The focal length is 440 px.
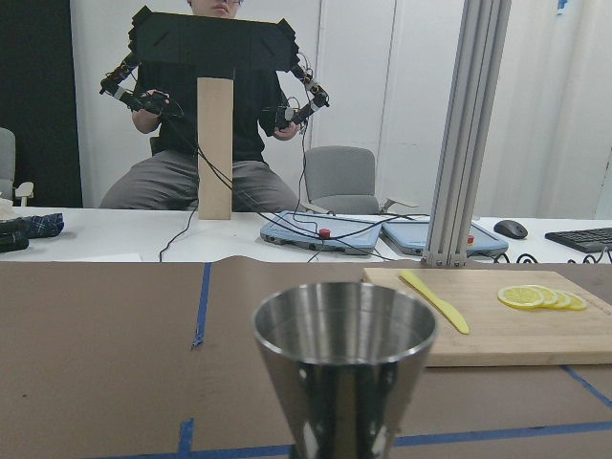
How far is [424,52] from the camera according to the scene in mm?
2560

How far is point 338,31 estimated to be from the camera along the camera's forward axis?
244.0 cm

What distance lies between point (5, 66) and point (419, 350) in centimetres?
252.6

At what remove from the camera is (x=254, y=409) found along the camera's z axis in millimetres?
395

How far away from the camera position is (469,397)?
43.3 cm

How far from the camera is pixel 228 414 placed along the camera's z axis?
388 mm

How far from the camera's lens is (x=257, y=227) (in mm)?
1269

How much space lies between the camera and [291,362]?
0.19 metres

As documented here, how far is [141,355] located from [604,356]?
510 millimetres

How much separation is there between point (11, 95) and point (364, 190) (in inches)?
70.16

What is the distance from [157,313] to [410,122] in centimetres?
240.6

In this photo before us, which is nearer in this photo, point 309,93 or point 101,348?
point 101,348

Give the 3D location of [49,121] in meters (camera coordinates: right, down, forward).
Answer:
(-1.272, -0.544, 2.192)

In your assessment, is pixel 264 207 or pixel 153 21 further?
pixel 264 207

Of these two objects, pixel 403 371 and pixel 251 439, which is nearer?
pixel 403 371

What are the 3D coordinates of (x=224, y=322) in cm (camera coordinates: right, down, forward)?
(-10.0, 11.0, 53.9)

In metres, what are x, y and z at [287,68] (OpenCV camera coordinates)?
(-0.053, -0.448, 1.217)

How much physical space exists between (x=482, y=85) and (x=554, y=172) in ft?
7.15

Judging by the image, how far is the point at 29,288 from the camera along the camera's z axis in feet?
1.94

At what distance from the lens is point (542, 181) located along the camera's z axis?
2.60 metres

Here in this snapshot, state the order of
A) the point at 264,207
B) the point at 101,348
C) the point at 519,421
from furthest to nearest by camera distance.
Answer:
the point at 264,207
the point at 101,348
the point at 519,421

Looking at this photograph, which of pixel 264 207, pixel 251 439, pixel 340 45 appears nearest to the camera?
pixel 251 439

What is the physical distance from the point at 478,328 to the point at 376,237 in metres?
0.63
